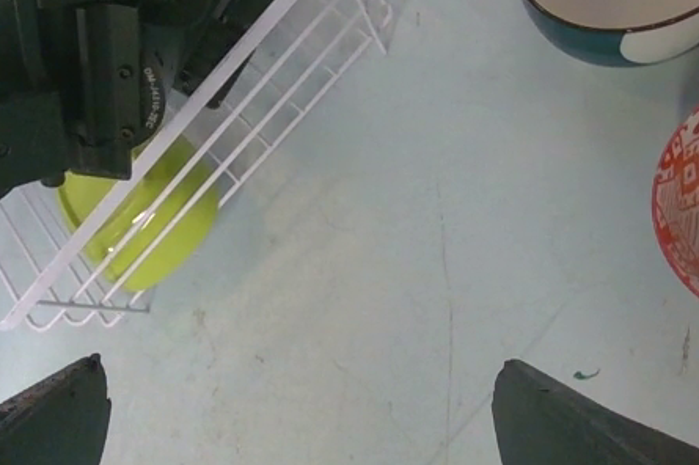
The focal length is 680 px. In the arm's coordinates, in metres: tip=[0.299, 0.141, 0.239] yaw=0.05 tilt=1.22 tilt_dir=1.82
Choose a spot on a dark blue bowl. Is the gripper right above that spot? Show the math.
Dark blue bowl: pixel (640, 43)
Where the gripper would land: (509, 436)
Offset right in the image ≈ 0.084 m
Offset up in the image ≈ 0.168 m
Image right, in the arm's axes = (cos(yaw), sin(yaw)) = (cos(0.05), sin(0.05)) = (0.999, 0.050)
Image up, in the arm's axes = (-sin(yaw), cos(yaw)) = (-0.050, 0.999)
Move = offset right × image right + offset up × image up = 0.084 × (0.999, 0.050) + 0.168 × (-0.050, 0.999) = (0.076, 0.172) m
New position = tip + move = (0.299, 0.141) + (0.076, 0.172) = (0.375, 0.313) m
Distance to move = √(0.076² + 0.172²) = 0.188 m
Lined up (within 0.02 m)? 0.188 ≥ 0.02, so no
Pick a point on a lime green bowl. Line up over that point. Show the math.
Lime green bowl: pixel (173, 247)
Where the gripper would land: (509, 436)
Offset right in the image ≈ -0.184 m
Offset up in the image ≈ 0.117 m
Image right, in the arm's axes = (cos(yaw), sin(yaw)) = (cos(0.05), sin(0.05)) = (0.999, 0.050)
Image up, in the arm's axes = (-sin(yaw), cos(yaw)) = (-0.050, 0.999)
Move = offset right × image right + offset up × image up = -0.184 × (0.999, 0.050) + 0.117 × (-0.050, 0.999) = (-0.190, 0.108) m
New position = tip + move = (0.299, 0.141) + (-0.190, 0.108) = (0.109, 0.249) m
Distance to move = √((-0.190)² + 0.108²) = 0.219 m
Already lined up (within 0.02 m)? 0.219 ≥ 0.02, so no
